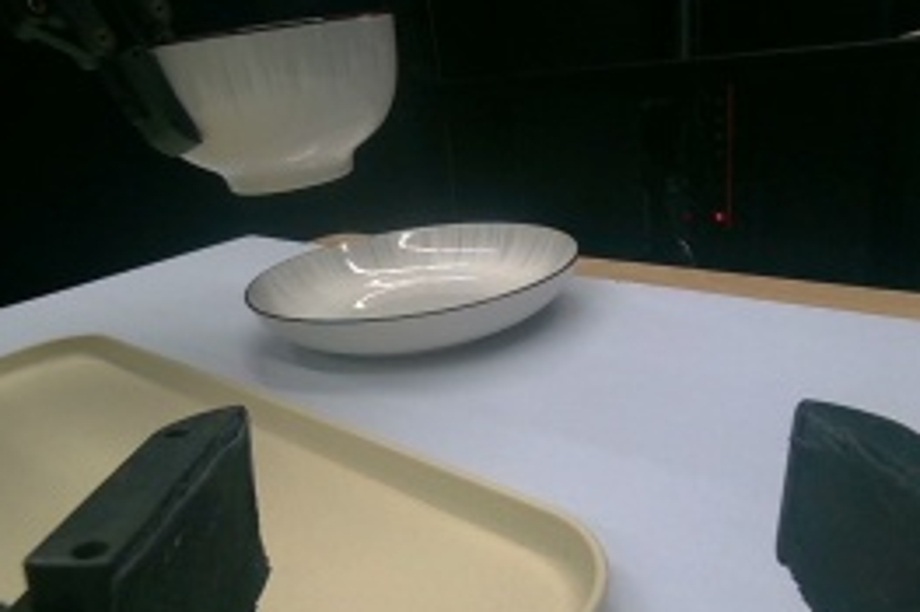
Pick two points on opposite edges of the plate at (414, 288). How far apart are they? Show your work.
Real size ≈ 16.3 cm
Edges: (254, 308), (567, 273)
Apparent size = √((567 - 254)² + (308 - 273)²) = 315 px
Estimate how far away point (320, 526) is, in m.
0.242
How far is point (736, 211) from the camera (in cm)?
137.0
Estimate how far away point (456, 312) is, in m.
0.334
